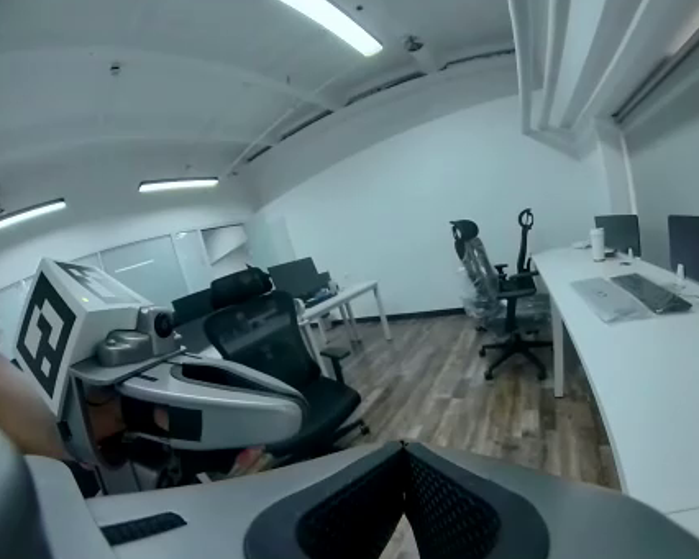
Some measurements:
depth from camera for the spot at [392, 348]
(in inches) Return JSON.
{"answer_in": 105.0}
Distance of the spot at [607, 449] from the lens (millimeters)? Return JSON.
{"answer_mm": 558}
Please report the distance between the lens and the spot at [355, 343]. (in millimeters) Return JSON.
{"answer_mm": 3208}
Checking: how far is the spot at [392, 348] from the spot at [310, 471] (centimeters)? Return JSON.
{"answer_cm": 273.3}
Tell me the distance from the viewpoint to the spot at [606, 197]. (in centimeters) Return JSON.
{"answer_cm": 134.6}
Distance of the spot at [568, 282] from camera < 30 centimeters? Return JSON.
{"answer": false}
